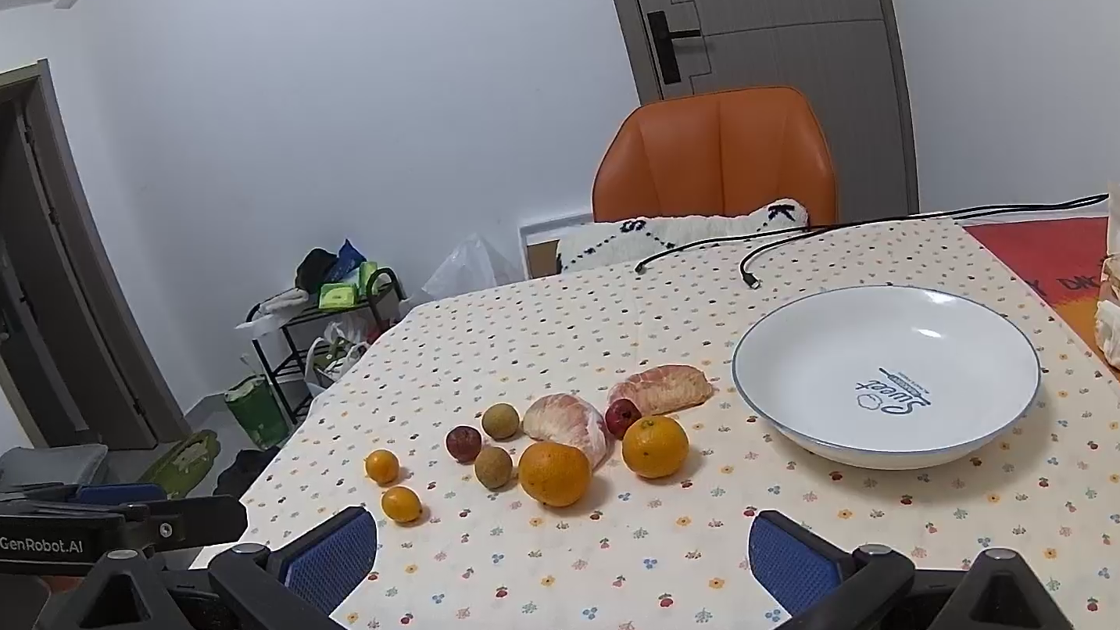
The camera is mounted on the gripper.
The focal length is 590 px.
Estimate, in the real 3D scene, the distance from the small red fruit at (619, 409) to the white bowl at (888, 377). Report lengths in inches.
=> Around 7.6 in, point to point.
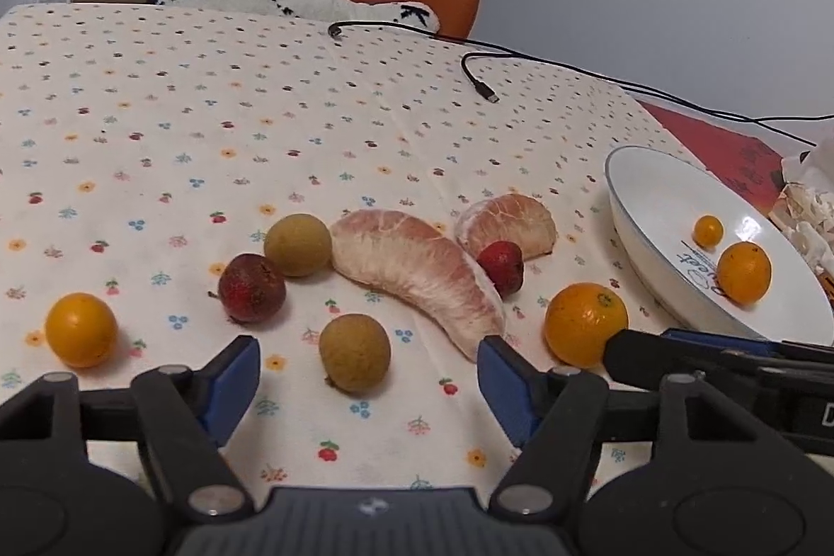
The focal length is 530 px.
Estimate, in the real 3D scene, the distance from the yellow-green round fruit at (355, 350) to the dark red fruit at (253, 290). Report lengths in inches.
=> Around 1.7 in, point to point.
